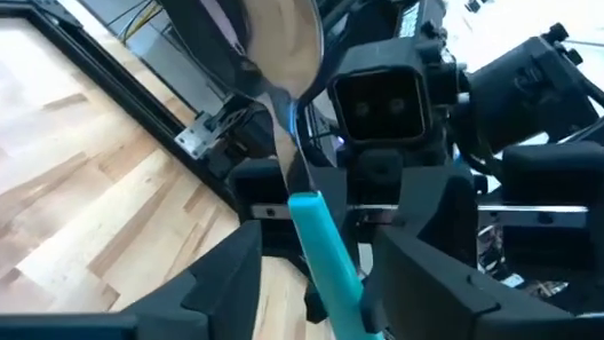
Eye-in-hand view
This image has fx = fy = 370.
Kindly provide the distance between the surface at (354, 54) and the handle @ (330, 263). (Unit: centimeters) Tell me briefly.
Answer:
~12.7 cm
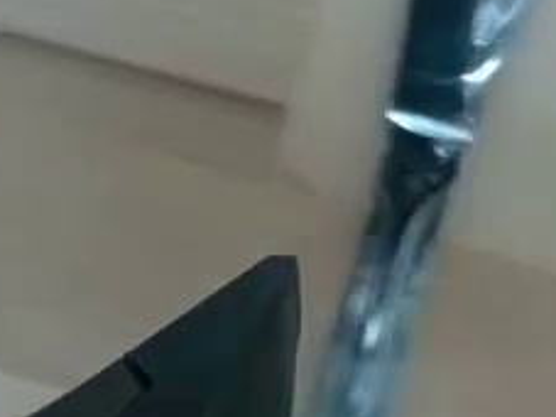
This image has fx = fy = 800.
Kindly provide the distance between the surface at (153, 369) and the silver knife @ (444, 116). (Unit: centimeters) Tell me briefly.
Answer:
~6.7 cm
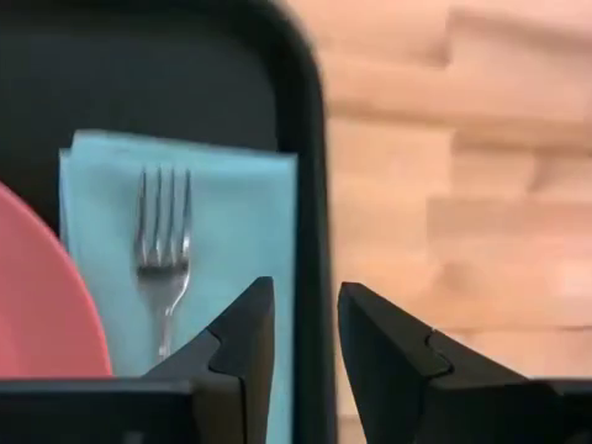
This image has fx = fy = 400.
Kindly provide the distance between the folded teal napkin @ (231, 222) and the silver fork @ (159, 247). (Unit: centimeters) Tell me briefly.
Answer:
~3.9 cm
